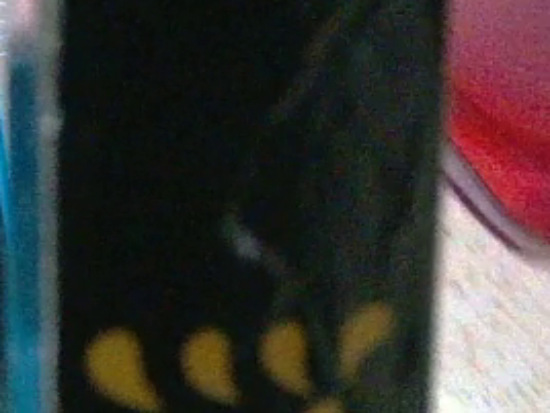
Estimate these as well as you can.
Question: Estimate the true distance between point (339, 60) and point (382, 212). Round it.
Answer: 0.01 metres

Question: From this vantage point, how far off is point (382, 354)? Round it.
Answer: 0.05 metres

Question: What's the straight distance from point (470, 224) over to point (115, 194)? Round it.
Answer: 0.23 metres

